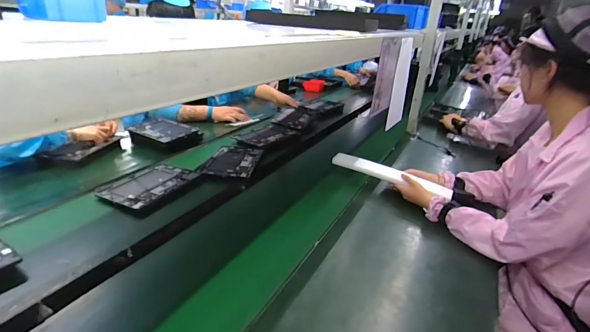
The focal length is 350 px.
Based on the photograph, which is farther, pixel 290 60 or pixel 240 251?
pixel 240 251

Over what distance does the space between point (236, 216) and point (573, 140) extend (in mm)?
764

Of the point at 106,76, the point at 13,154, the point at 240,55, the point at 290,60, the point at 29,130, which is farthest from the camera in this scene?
the point at 13,154

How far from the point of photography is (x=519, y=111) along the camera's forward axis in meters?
1.381

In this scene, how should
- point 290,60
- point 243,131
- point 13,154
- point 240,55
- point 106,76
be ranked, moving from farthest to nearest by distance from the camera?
point 243,131 > point 13,154 > point 290,60 > point 240,55 > point 106,76

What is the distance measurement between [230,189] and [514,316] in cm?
86.3

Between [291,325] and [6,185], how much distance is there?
940 millimetres

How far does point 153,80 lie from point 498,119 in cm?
149.6

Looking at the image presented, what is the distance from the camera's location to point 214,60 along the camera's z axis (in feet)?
1.153

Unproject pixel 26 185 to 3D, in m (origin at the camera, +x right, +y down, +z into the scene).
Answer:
(-0.782, 0.057, 1.016)

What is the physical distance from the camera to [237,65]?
1.267ft

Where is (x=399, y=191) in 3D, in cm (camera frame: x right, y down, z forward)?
(32.0, 7.9, 107.1)

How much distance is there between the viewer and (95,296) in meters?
0.633

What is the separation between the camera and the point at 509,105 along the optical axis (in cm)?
144.3

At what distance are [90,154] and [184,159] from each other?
1.106 feet

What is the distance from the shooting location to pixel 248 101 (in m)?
2.247

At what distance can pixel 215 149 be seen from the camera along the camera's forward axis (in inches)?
51.40

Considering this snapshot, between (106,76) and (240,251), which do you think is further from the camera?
(240,251)

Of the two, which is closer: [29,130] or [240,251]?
[29,130]

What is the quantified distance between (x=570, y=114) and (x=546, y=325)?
555 mm

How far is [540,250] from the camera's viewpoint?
0.777 m

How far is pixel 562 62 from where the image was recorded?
727 millimetres

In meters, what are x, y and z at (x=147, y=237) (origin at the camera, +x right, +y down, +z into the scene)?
(-0.344, 0.167, 0.815)
